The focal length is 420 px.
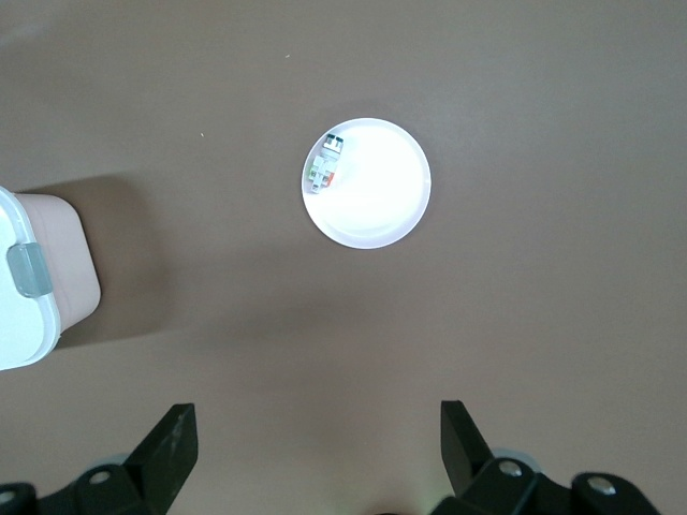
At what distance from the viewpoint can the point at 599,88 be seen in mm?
570

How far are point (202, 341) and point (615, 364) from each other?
0.65 meters

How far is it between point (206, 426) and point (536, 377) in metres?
0.55

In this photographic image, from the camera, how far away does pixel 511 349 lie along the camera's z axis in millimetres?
644

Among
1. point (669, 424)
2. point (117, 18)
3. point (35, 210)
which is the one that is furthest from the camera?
point (669, 424)

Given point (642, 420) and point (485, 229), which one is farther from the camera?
point (642, 420)

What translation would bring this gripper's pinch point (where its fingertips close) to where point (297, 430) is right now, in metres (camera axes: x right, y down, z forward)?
(-0.069, 0.226, 0.525)

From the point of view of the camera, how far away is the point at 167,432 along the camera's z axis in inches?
4.98

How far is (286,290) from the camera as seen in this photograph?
646 mm

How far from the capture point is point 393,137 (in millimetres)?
592

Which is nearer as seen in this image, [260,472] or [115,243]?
[115,243]

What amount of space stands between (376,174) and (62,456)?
726 millimetres

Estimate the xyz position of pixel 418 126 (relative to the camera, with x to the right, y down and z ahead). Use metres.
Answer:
(0.103, -0.190, 0.592)

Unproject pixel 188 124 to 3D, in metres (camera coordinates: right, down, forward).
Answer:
(-0.232, -0.198, 0.608)

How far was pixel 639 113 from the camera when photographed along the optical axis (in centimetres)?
57.3

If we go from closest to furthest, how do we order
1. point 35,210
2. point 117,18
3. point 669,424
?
point 35,210
point 117,18
point 669,424

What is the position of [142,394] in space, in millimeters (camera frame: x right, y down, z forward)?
(-342, 227, 692)

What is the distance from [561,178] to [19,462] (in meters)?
1.01

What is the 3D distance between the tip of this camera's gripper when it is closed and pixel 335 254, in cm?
47.3

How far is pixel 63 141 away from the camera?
2.041ft

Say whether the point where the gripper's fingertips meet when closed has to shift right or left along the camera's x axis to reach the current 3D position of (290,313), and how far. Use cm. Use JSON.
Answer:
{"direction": "left", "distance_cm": 7.6}

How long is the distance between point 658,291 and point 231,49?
28.38 inches

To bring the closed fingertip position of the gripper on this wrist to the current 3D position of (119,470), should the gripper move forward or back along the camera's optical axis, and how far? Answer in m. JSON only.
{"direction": "back", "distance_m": 0.056}

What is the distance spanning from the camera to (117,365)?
68.4 centimetres

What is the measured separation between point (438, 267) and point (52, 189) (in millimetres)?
607

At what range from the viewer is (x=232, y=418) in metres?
0.69
